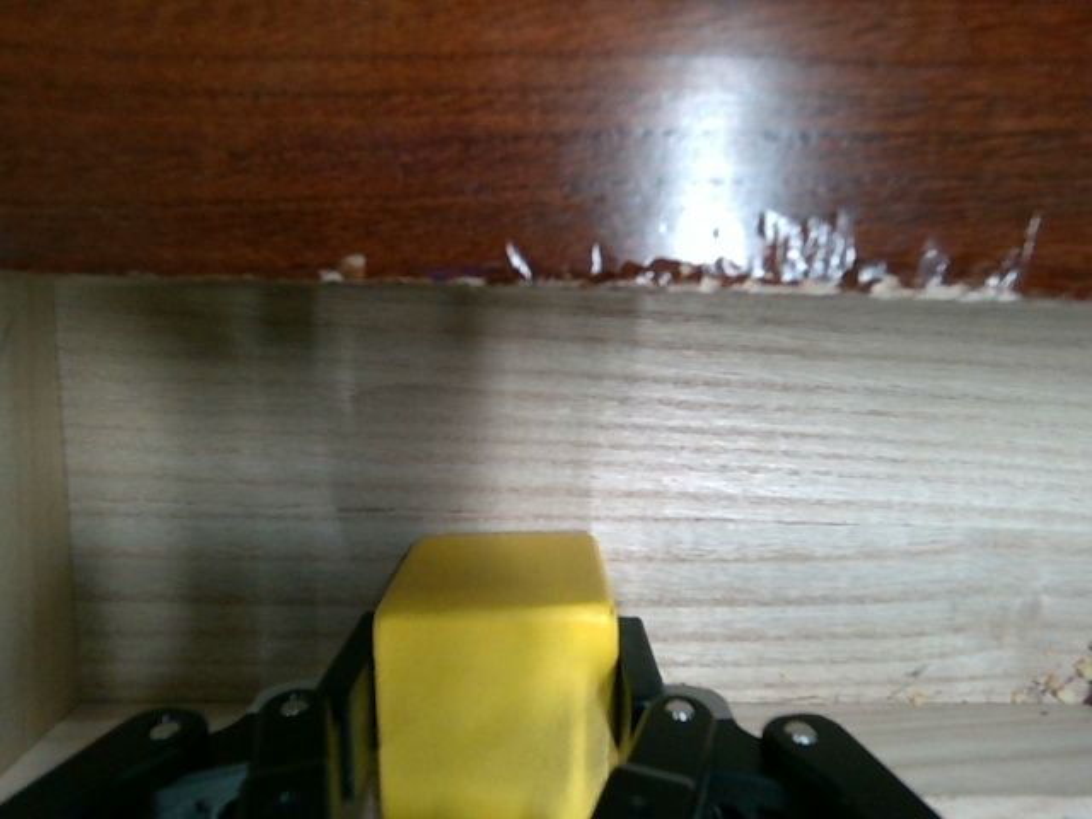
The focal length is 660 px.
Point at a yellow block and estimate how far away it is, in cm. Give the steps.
Pixel: (495, 623)
Opposite edges: (376, 676), (613, 676)
Size in pixels = 613 − 376 = 237 px
Physical size ≈ 4.8 cm
Depth = focal length × physical size / size in pixels = 660 × 4.8 / 237 = 13.4 cm
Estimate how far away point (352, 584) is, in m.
0.18
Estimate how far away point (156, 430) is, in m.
0.17
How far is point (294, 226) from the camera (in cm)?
8.4
